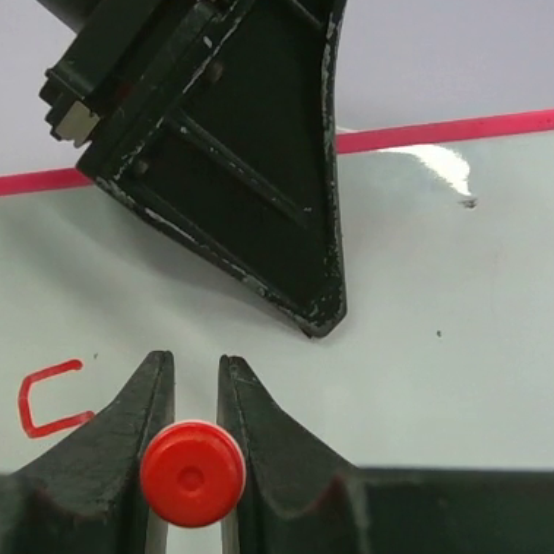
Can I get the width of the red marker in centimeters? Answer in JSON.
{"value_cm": 1.2}

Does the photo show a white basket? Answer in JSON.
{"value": false}

